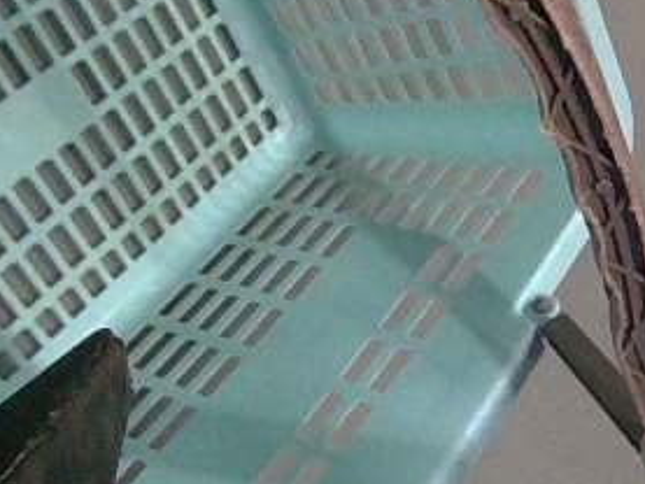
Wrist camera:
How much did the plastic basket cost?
The photo doesn't show what the basket cost, so I can't tell.
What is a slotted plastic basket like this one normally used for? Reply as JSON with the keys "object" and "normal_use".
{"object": "slotted plastic basket", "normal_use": "holding, storing or carrying items"}
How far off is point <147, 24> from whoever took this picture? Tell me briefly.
About 474 mm from the camera.
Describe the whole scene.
A pale teal plastic basket with rows of rectangular slots fills most of the view, and it looks empty in the part that can be seen. A dark, rounded tip pokes in at the lower left, and a rough brown strip with a ragged, layered look runs down the right side. A plain greyish surface shows beyond the basket.
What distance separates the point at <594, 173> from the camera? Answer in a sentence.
The depth is 204 mm.
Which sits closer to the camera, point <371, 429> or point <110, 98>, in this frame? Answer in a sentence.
Point <371, 429> sits closer.
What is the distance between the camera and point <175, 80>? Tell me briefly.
About 490 mm from the camera.
